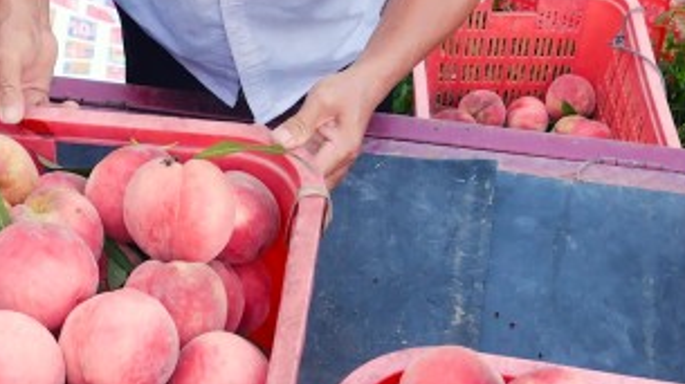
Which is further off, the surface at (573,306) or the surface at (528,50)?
surface at (528,50)
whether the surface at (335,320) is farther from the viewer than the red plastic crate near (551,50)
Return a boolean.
False
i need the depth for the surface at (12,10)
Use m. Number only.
1.52
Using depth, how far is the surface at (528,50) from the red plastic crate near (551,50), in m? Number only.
0.03
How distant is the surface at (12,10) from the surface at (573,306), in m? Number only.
0.56
